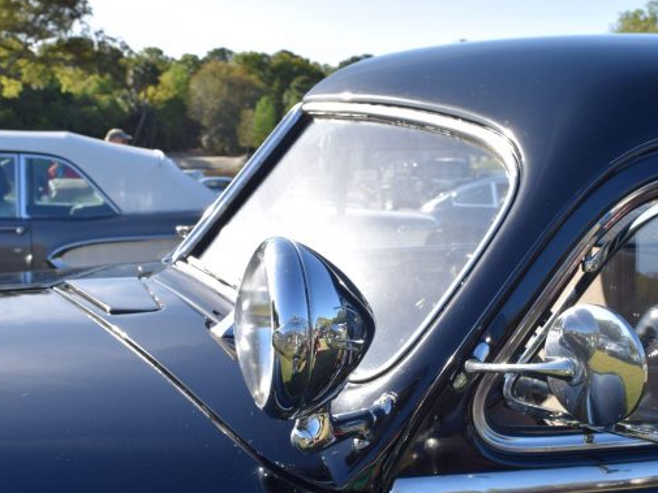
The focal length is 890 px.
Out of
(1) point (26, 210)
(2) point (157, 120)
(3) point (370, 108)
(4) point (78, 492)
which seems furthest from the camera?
(2) point (157, 120)

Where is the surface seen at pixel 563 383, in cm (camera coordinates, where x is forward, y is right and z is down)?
(128, 34, 20)

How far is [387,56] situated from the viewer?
234 centimetres

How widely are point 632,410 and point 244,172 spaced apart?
5.25 feet

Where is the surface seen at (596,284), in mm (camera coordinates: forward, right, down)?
(1652, 496, 70)

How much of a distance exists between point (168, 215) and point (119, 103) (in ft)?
137

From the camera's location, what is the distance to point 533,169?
58.8 inches

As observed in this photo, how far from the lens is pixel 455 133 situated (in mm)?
1782

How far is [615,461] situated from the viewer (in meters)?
1.40

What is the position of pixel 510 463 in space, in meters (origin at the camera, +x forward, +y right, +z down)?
(1.35, 0.28, 0.33)

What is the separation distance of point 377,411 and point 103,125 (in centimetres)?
4364

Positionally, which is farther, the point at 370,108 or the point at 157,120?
the point at 157,120

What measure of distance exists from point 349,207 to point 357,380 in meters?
0.84

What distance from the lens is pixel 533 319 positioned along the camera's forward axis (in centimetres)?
139

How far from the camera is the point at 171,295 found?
85.6 inches

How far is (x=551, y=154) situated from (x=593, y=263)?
202 mm

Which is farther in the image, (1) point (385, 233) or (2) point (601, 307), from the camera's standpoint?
(1) point (385, 233)

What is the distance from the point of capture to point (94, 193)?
6307 millimetres

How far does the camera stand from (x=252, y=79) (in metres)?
42.9

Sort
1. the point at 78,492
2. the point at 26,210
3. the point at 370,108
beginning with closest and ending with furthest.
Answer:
the point at 78,492 < the point at 370,108 < the point at 26,210

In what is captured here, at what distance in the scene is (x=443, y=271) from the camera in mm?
1739

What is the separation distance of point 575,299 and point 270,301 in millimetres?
532

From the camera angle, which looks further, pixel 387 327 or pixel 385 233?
pixel 385 233
